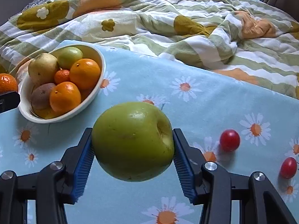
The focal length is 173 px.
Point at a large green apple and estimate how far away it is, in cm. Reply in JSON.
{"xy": [133, 140], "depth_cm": 8.6}
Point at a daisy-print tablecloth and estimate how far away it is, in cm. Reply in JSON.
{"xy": [216, 100], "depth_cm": 27.0}
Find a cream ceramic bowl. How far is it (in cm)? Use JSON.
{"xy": [100, 66], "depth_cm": 31.5}
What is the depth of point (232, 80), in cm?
28.9
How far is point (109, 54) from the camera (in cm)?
38.4
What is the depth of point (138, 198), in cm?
19.9
